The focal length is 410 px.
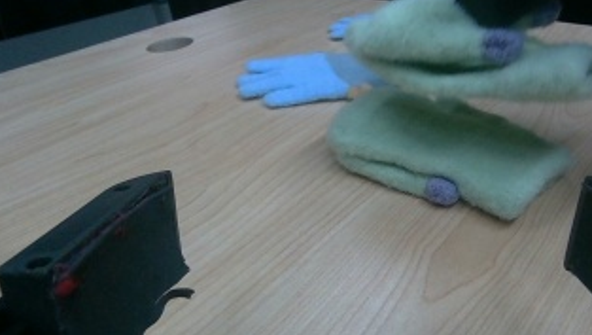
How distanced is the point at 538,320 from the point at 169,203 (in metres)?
0.130

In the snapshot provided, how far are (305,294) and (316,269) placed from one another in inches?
0.51

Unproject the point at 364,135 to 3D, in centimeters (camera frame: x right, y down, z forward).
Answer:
(3.6, -1.7, 21.1)

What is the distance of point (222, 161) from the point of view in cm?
25.0

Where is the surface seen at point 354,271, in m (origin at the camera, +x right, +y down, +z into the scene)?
(0.024, 0.043, 0.166)

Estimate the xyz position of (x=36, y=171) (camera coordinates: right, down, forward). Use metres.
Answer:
(-0.158, 0.003, 0.267)

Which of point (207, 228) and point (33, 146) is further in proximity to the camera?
point (33, 146)

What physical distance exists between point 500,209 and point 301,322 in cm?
9.7

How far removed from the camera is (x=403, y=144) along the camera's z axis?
20.2cm

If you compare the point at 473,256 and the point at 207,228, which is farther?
the point at 207,228

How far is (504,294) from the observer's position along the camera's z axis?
14.6cm

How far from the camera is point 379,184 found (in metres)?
0.212

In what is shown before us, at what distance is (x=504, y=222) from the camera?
0.177m

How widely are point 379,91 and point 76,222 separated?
190 mm

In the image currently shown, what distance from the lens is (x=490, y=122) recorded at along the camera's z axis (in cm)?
20.9

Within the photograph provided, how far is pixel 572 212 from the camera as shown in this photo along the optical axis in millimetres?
176

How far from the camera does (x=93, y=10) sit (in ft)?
5.432

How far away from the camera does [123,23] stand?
163.2 cm

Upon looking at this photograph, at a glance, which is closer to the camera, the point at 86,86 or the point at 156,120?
the point at 156,120

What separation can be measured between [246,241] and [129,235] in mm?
116

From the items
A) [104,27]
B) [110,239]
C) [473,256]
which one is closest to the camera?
[110,239]

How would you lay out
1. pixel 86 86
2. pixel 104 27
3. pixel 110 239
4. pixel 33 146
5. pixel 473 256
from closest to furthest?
pixel 110 239 < pixel 473 256 < pixel 33 146 < pixel 86 86 < pixel 104 27

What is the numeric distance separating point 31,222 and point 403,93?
0.687 feet
